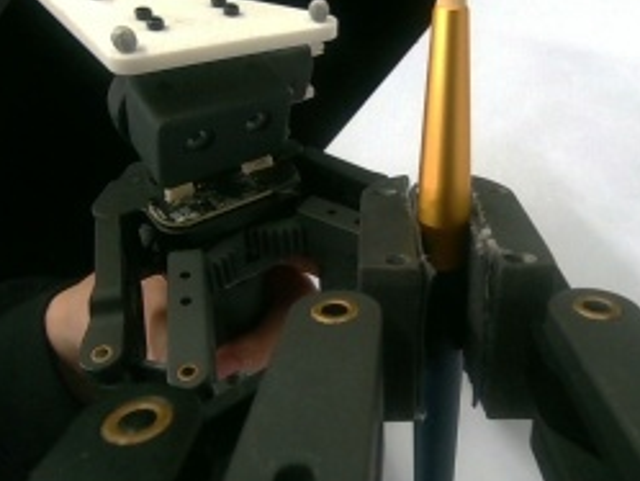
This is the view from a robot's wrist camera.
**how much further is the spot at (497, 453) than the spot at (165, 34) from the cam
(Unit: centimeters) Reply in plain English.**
Behind the spot at (165, 34), at a greater camera distance, sits the spot at (497, 453), by 4.3 centimeters.

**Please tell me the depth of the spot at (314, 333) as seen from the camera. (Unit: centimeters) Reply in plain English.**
Along the camera's viewing axis, the spot at (314, 333) is 7.1 centimeters out.

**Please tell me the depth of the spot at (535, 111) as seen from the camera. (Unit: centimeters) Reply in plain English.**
From the look of it, the spot at (535, 111) is 28.2 centimeters from the camera.

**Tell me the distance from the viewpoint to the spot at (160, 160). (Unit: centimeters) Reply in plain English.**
The depth of the spot at (160, 160) is 16.8 centimeters.

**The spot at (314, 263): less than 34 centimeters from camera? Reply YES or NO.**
YES

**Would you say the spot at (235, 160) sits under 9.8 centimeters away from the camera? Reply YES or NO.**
NO

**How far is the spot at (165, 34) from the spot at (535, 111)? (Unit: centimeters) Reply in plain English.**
The segment joining the spot at (165, 34) and the spot at (535, 111) has a length of 20.2 centimeters.

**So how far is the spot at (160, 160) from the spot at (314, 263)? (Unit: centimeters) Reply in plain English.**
Taking depth into account, the spot at (160, 160) and the spot at (314, 263) are 6.0 centimeters apart.

